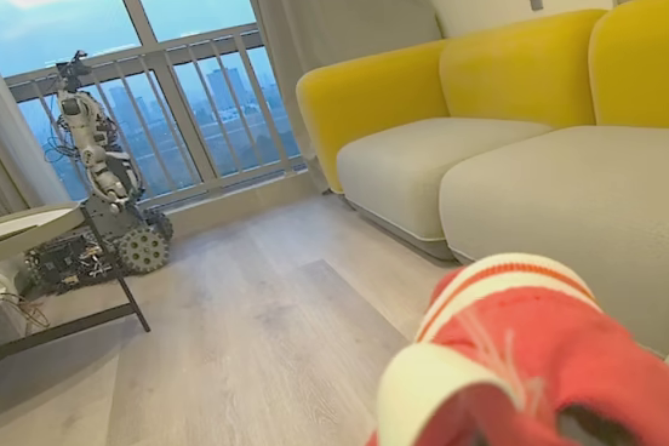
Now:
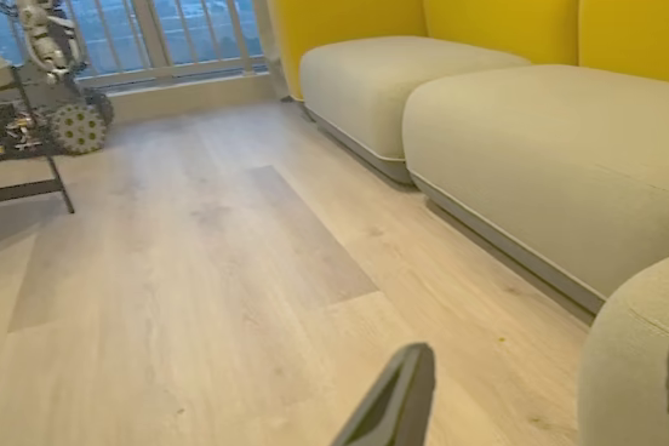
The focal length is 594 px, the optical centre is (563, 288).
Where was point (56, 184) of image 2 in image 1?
[131, 307]
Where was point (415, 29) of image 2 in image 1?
[437, 111]
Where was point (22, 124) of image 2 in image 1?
[92, 252]
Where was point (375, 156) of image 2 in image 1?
[416, 238]
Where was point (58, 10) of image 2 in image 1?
[114, 145]
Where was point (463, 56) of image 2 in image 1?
[487, 132]
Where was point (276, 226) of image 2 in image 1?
[335, 318]
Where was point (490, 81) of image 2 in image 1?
[516, 155]
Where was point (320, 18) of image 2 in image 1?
[350, 115]
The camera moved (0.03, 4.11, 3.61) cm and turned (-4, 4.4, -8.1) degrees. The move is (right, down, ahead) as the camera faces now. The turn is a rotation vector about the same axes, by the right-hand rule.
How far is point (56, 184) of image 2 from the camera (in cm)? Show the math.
In image 1: (131, 307)
Lens distortion: too large to triangulate
Depth ≈ 181.2 cm
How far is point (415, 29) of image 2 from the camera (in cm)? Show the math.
In image 1: (437, 111)
Lens distortion: small
Without the rotation = (437, 111) rotated by (4, -4.4, 8.1) degrees = (415, 41)
Shift in y = 41 − 29 = 12 px
Pixels from centre = 41 − 288 = -247 px
Depth = (focal length × move down − pixels from centre × move ahead) ÷ shift = (594 × 4.11 − (-247) × 3.61) ÷ 12 = (2441.34 − (-891.67)) ÷ 12 = 3333.01 ÷ 12 = 277.8 cm
